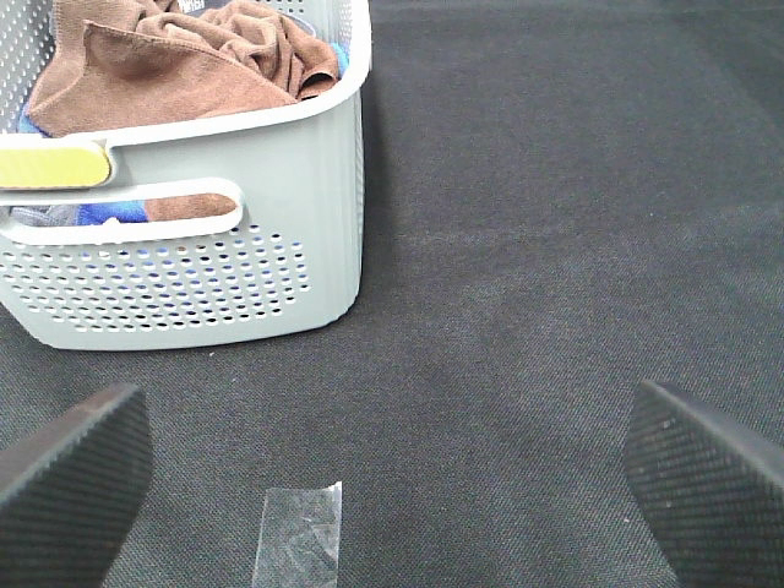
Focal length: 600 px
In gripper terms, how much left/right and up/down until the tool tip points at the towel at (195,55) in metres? 0.139 metres left, 0.059 metres up.
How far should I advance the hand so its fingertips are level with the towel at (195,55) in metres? 0.382 metres.
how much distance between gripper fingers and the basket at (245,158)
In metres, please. 0.194 metres.
